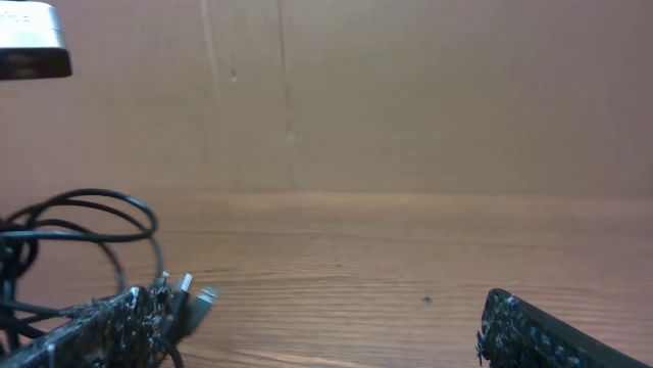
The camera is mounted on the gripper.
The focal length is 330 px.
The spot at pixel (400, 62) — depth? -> 55.1 cm
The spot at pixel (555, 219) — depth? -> 50.2 cm
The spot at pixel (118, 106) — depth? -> 66.9 cm
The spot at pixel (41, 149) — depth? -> 74.1 cm
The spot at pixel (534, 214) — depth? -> 51.9 cm
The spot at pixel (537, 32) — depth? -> 50.2 cm
